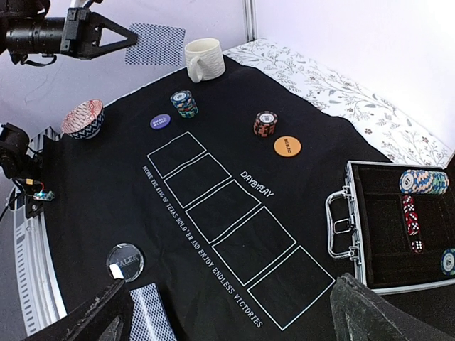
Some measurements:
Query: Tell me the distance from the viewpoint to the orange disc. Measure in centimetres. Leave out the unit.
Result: 42.3
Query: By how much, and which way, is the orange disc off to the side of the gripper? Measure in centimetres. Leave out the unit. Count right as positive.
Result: +10.6
